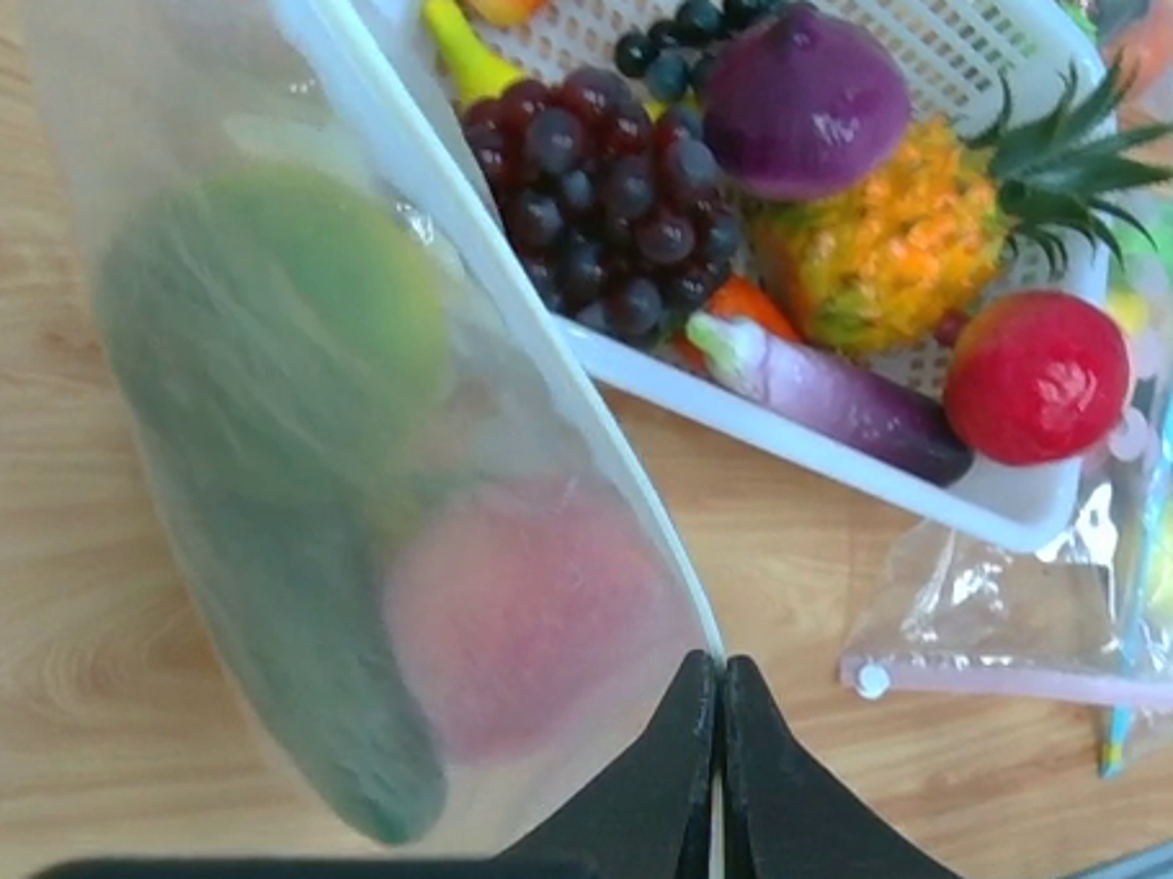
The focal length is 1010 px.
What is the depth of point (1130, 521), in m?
0.579
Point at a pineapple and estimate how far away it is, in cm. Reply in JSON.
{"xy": [867, 264], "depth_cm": 41.1}
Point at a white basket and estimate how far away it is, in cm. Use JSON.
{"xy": [962, 19], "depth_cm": 47.2}
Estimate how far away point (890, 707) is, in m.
0.532
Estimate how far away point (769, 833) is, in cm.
8.5
